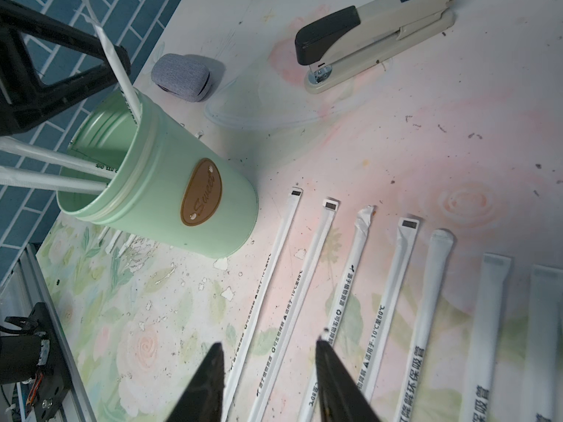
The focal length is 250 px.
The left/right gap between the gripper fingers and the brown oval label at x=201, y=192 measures 5.5 centimetres left.
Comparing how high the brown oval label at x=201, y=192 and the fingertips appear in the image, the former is higher.
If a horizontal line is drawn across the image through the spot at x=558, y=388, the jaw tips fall above it.
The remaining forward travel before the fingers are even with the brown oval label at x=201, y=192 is 13.7 centimetres.
